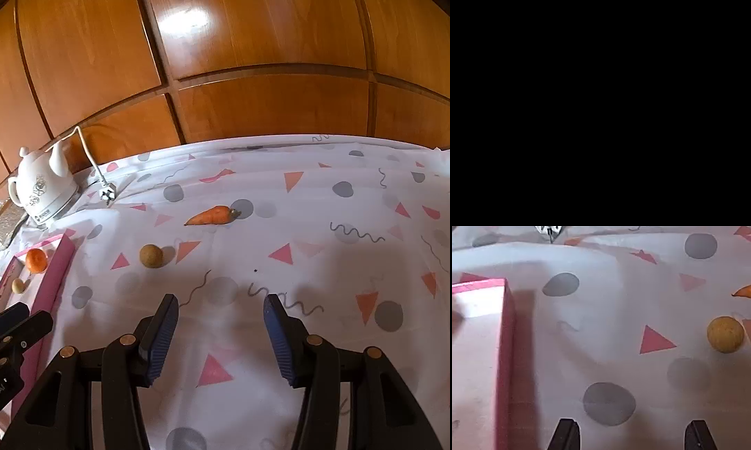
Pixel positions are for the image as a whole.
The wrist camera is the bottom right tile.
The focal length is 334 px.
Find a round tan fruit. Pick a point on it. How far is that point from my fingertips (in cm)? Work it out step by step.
Where the fingertips would meet: at (629, 426), depth ≈ 13.1 cm
Round tan fruit: at (725, 334), depth ≈ 21.8 cm
Forward = object depth - fingertip depth = 21.8 - 13.1 = 8.7 cm
Right of the fingertips ≈ 6.5 cm
Down from the fingertips ≈ -3.9 cm
Total distance = √(forward² + right² + down²) = √(8.7² + 6.5² + (-3.9)²) = 11.5 cm
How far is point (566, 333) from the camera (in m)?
0.230
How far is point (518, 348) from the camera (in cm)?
21.9
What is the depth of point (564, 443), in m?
0.101
